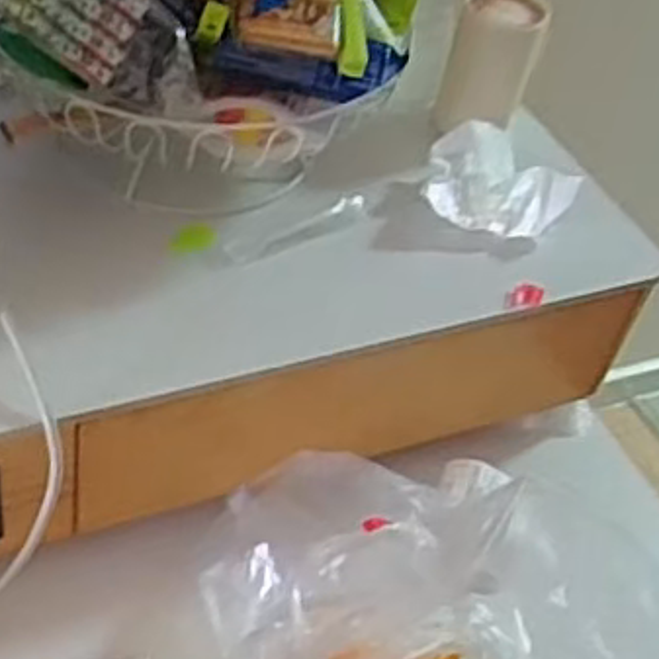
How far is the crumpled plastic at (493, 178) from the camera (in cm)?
82.1
